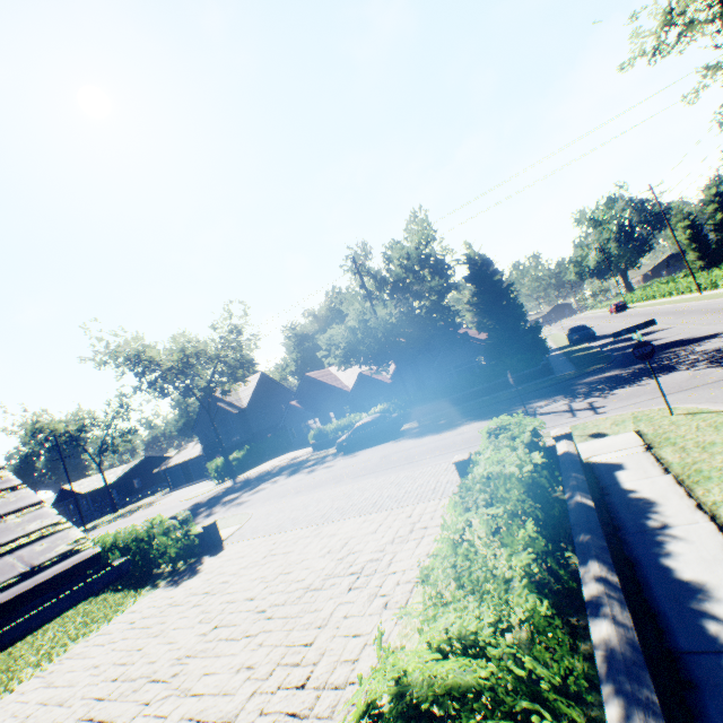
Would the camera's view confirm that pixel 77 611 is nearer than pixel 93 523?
Yes

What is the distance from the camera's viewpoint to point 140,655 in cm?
793

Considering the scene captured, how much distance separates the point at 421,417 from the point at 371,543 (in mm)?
18022

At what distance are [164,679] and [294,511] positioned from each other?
795 cm

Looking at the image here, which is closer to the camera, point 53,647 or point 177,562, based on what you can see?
point 53,647

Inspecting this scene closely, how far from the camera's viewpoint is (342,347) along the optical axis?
26.5 meters

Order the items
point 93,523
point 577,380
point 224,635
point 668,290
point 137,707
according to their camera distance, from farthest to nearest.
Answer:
point 93,523 → point 668,290 → point 577,380 → point 224,635 → point 137,707

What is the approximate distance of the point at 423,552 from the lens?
7555 mm

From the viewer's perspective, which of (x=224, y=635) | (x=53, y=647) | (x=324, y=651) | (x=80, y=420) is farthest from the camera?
(x=80, y=420)

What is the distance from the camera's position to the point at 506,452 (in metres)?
6.29

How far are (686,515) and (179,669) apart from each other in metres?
9.14

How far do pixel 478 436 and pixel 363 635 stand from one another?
10571mm

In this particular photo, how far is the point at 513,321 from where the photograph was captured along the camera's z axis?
26.3m

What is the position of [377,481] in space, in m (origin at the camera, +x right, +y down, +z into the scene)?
(0.64, 4.70, 14.13)

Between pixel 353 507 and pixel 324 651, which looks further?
pixel 353 507

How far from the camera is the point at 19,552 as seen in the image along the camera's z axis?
254 cm

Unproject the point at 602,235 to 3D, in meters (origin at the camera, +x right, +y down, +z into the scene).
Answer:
(51.54, -26.92, 77.25)

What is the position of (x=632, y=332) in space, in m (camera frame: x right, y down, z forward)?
(7.09, -0.76, 9.48)

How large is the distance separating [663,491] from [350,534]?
7.17 m

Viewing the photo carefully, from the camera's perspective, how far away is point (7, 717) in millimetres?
7531

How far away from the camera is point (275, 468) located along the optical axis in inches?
1215

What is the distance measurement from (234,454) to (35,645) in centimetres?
2834

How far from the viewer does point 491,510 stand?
4.42m
